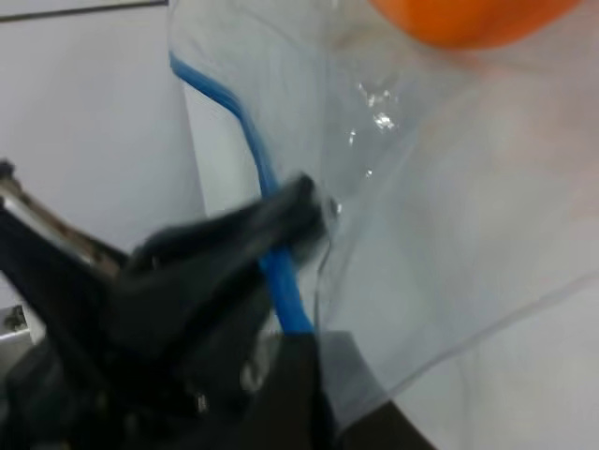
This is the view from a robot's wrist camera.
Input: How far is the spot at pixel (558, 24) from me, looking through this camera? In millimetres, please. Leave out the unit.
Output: 210
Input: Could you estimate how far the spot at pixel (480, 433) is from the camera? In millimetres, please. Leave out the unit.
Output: 305
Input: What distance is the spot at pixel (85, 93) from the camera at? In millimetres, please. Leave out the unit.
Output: 675
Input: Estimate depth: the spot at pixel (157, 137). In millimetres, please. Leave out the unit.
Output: 725
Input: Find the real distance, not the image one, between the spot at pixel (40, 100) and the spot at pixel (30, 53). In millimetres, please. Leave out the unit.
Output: 53
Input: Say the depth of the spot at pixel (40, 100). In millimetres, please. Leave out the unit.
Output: 661
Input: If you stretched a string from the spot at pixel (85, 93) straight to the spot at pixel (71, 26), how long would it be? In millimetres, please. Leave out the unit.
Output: 75
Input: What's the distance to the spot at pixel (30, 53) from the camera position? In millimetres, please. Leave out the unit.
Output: 638
